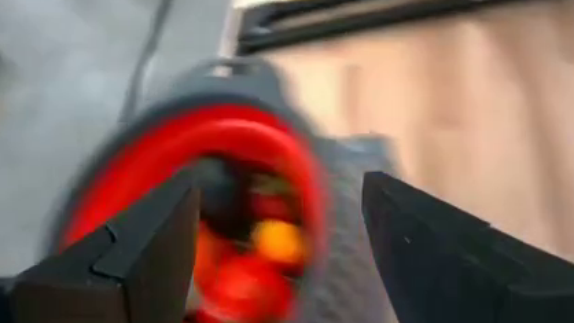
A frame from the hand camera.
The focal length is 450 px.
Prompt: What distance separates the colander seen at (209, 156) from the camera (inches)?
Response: 12.0 in

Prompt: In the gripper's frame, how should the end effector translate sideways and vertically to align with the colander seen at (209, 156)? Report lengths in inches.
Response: left 1.3 in / down 3.1 in

